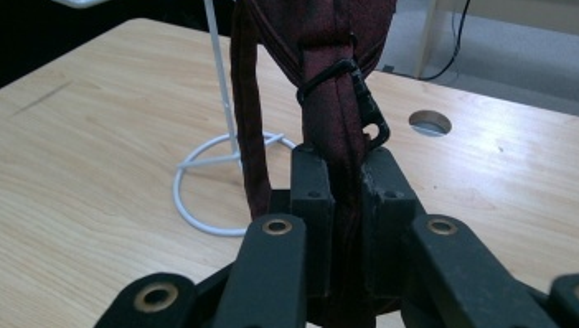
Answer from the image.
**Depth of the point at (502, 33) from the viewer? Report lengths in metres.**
The depth is 1.769 metres.

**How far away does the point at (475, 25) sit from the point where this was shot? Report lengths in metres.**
About 1.830 metres.

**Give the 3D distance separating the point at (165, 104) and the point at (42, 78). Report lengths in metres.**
It's about 0.210 metres.

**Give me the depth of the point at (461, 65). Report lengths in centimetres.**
Roughly 162.9 centimetres from the viewpoint.

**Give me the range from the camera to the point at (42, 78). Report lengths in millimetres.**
It's roughly 526 millimetres from the lens.

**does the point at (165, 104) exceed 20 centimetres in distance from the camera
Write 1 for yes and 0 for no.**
1

